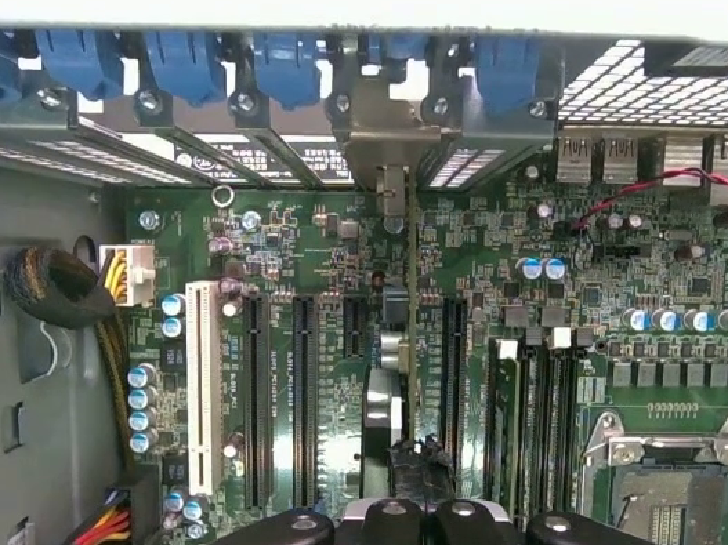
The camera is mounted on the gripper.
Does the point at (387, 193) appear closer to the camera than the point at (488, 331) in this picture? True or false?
true
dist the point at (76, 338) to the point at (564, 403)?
approximately 0.19 m
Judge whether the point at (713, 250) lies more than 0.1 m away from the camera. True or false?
true
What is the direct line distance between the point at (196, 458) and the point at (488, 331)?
approximately 0.13 m
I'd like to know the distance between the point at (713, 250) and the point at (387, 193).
approximately 0.15 m
